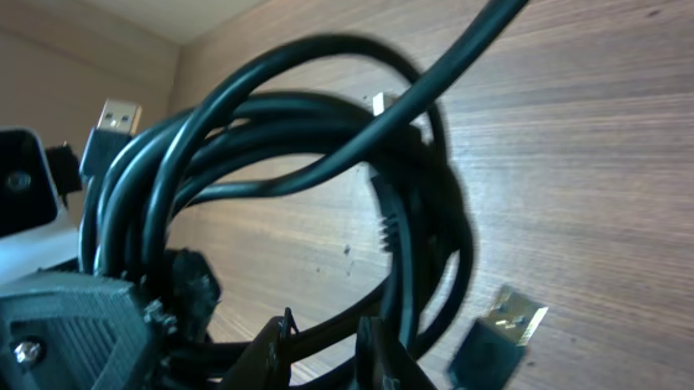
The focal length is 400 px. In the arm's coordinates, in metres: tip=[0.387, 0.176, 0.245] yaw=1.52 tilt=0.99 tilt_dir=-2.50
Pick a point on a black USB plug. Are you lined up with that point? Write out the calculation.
Black USB plug: at (485, 363)
Going straight down, the gripper lands at: (591, 313)
Error right in the picture ≈ 0.018 m (measured parallel to the ground, though from here the point appears left of the landing spot)
Error up in the picture ≈ -0.008 m
Picture right, in the arm's axes = (cos(yaw), sin(yaw)) = (cos(1.52), sin(1.52)) = (0.051, 0.999)
Picture up, in the arm's axes = (-sin(yaw), cos(yaw)) = (-0.999, 0.051)
Move = error right * picture right + error up * picture up = 0.018 * (0.051, 0.999) + (-0.008) * (-0.999, 0.051) = (0.009, 0.018) m
Target = tip + move = (0.387, 0.176) + (0.009, 0.018) = (0.396, 0.194) m
Length of the move = sqrt(0.009^2 + 0.018^2) = 0.02012 m
Lined up (within 0.02 m)? 0.02012 >= 0.02, so no
